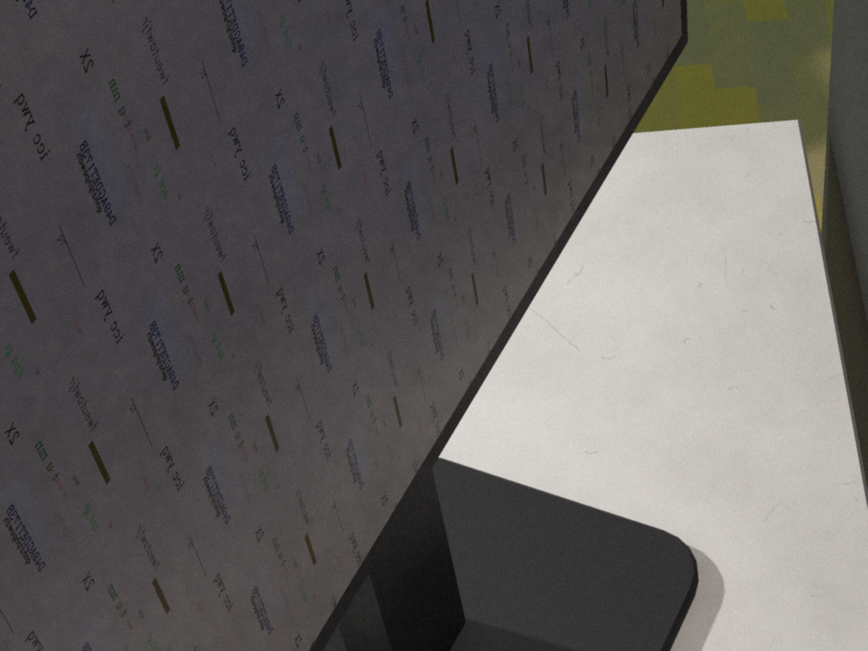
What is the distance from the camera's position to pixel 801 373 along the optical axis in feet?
2.82

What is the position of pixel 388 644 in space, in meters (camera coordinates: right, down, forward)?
(-0.019, 0.133, 0.696)

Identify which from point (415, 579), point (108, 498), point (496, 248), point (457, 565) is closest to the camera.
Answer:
point (108, 498)

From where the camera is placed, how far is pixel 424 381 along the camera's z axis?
630mm

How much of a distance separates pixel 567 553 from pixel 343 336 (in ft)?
0.89

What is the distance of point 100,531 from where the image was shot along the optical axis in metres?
0.46

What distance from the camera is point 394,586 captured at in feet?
2.25

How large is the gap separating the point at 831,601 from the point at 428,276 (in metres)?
0.28

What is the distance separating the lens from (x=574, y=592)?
777mm

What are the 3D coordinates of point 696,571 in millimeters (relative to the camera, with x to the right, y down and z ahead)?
(122, 115, 777)

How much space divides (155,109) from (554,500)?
431mm

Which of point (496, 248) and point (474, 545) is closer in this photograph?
point (496, 248)

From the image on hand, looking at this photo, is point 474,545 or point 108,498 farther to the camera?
point 474,545

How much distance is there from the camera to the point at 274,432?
0.53 m

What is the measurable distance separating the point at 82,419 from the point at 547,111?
0.29 meters

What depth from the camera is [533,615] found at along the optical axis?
2.532ft

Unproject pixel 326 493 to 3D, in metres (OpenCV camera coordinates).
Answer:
(-0.037, 0.058, 0.579)

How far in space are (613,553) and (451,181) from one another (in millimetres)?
256

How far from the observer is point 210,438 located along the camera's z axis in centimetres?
49.6

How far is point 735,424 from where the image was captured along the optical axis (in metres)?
0.84

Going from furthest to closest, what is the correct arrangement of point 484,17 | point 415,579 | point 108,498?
point 415,579
point 484,17
point 108,498

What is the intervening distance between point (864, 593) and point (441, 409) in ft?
0.80
